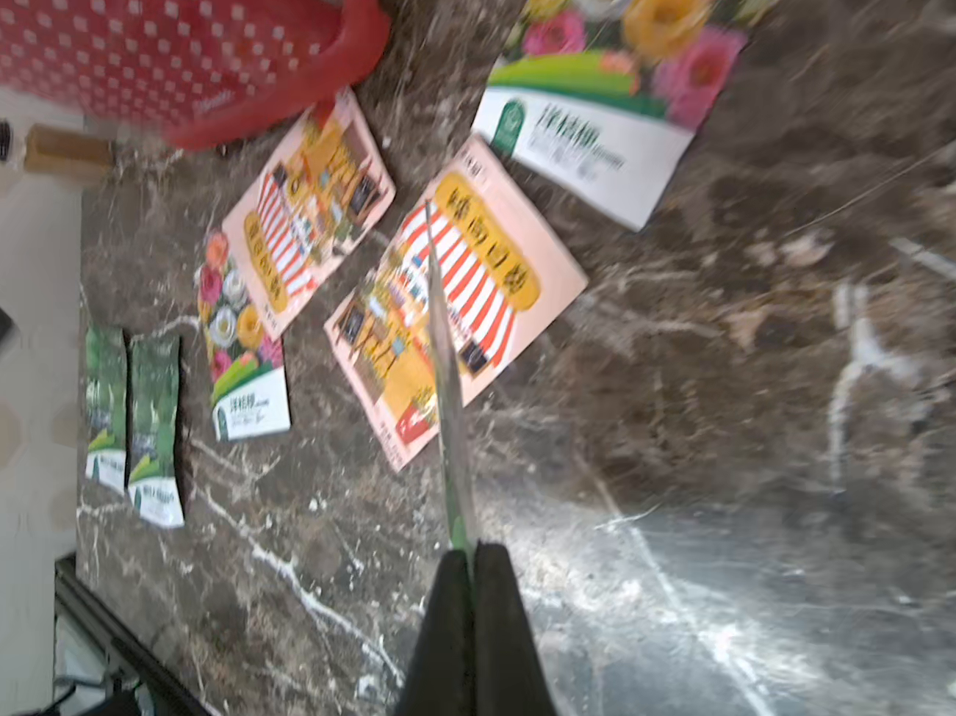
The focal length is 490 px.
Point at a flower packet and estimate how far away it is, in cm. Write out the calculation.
Position in the image: (106, 358)
Edge pixels: (104, 484), (106, 327)
Size in pixels = sqrt((106 - 104)**2 + (484 - 327)**2) = 157 px
Physical size ~ 17.7 cm
Distance = focal length * physical size / size in pixels = 490 * 17.7 / 157 = 55.2 cm
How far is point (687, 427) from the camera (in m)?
0.219
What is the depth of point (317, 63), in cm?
30.9
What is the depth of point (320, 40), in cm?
29.4
